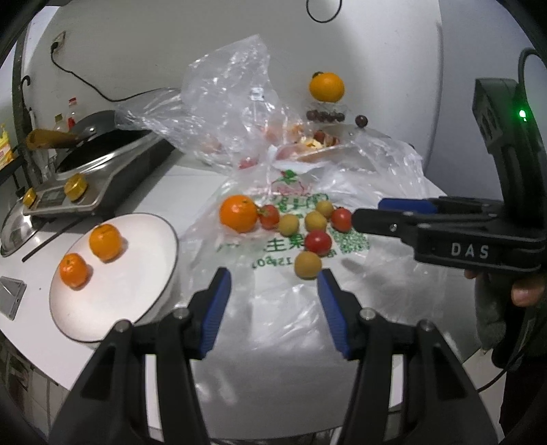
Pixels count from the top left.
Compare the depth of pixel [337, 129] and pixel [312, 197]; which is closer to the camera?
pixel [312, 197]

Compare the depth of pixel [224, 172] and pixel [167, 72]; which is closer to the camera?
pixel [224, 172]

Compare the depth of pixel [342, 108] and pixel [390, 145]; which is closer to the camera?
pixel [390, 145]

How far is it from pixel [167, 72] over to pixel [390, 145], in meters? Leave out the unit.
0.651

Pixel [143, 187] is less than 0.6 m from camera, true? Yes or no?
yes

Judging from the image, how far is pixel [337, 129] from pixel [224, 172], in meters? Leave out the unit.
0.257

